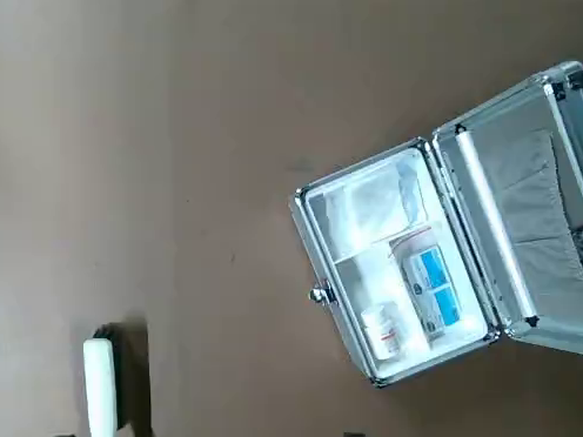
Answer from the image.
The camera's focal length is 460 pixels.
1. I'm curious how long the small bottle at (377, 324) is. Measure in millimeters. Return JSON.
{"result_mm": 61}
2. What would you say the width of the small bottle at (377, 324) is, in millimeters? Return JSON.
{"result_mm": 34}
